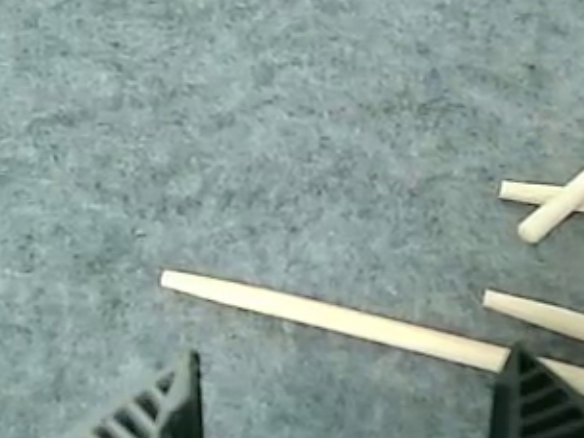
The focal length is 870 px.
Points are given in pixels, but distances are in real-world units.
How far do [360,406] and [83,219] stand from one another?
3.07 inches

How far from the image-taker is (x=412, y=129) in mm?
217

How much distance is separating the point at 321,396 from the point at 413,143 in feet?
0.223

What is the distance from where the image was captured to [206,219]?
206 mm

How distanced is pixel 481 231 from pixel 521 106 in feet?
0.123

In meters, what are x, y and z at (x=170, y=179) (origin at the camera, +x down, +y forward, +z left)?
(-0.010, 0.210, 0.030)

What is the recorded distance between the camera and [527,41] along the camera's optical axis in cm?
23.1

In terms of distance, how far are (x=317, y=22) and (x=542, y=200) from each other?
7.4 cm

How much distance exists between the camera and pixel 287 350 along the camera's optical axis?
7.65 inches

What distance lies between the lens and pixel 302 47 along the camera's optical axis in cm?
22.6

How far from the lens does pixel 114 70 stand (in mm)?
222

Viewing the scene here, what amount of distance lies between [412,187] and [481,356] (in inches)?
1.77

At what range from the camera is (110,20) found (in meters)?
0.228

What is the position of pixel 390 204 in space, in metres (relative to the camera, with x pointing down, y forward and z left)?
(-0.003, 0.209, -0.024)

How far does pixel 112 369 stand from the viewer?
192 mm

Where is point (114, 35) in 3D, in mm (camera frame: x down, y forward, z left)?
(-48, 226, 46)

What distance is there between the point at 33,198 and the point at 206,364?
0.059m

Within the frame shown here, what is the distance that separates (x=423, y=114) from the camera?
0.720 ft
